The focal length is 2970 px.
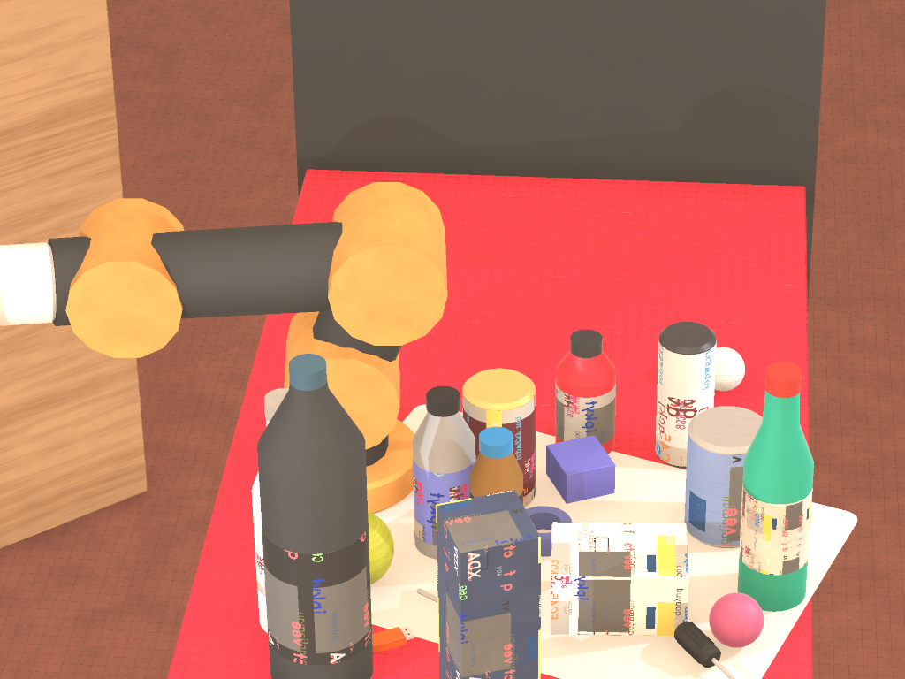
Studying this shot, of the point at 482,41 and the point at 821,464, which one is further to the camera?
the point at 821,464

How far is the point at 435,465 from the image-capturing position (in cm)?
260.9

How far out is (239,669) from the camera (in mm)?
2536

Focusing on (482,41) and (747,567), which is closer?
(747,567)

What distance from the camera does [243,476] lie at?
2.778 metres

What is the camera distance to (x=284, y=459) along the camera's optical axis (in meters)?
2.376

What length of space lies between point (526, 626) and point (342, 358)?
371 millimetres

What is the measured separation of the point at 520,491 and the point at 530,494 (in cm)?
12.0

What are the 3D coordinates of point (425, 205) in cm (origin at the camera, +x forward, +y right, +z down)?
(265.9, -2.4, -12.0)

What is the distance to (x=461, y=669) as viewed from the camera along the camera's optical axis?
2.381 m

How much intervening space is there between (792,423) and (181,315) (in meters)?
0.572

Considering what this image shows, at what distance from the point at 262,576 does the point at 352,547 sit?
0.149 m

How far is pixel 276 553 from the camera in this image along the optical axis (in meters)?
2.429

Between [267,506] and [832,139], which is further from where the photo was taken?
[832,139]

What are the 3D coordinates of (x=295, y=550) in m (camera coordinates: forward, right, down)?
(2.415, -0.128, 0.171)

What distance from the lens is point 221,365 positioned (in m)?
4.657

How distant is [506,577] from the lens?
7.693 ft
